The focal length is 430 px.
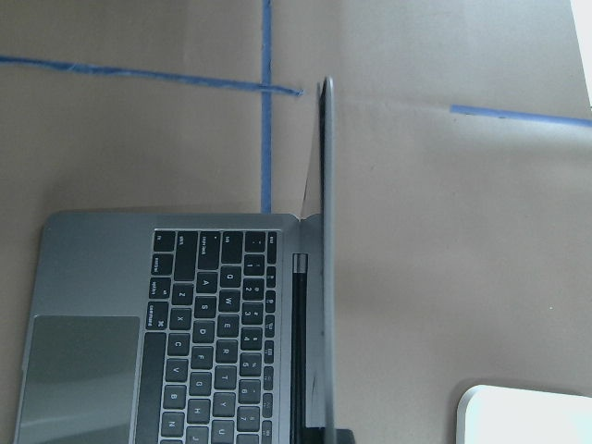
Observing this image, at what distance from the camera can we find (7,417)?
1.057ft

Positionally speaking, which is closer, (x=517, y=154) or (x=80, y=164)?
(x=80, y=164)

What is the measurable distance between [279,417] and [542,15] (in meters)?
0.568

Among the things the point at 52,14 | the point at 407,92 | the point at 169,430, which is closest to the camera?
the point at 169,430

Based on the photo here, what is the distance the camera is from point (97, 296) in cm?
35.2

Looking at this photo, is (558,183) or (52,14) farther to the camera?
(558,183)

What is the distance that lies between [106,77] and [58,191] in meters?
0.117

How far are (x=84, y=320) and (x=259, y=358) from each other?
144 mm

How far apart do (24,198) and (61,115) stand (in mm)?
81

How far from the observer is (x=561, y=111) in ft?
1.684

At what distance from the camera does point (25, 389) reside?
12.86 inches

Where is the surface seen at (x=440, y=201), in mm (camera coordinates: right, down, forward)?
(151, -24, 450)

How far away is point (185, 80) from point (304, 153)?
13.5cm

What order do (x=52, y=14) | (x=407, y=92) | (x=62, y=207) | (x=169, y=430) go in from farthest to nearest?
(x=407, y=92), (x=52, y=14), (x=62, y=207), (x=169, y=430)

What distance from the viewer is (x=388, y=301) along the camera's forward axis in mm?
414

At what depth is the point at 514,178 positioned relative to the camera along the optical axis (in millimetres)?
477

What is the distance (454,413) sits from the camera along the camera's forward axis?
40.4 centimetres

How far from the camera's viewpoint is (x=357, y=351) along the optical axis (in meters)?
0.396

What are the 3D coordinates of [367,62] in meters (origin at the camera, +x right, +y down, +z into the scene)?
(0.078, -0.176, 0.468)

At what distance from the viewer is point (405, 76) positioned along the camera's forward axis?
475mm

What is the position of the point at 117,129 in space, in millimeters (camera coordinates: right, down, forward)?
(-164, -86, 393)

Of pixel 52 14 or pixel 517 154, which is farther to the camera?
pixel 517 154

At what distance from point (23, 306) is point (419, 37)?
47.9 centimetres
